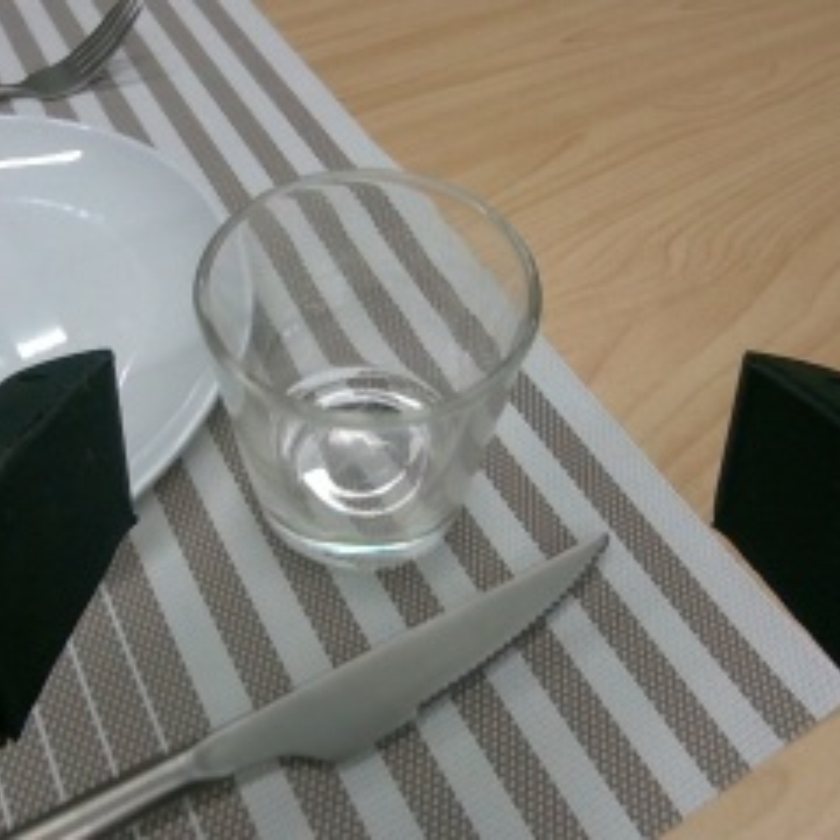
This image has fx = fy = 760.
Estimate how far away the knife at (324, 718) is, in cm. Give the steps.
Real size ≈ 1.9 cm
Edge pixels: (309, 688), (344, 757)
Size in the image = √((344 - 309)² + (757 - 688)²) = 77 px
Distance = focal length × real size / size in the image = 760 × 1.9 / 77 = 18.8 cm
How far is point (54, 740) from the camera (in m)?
0.19
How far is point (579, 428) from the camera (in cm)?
24.6
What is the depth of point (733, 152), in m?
0.33
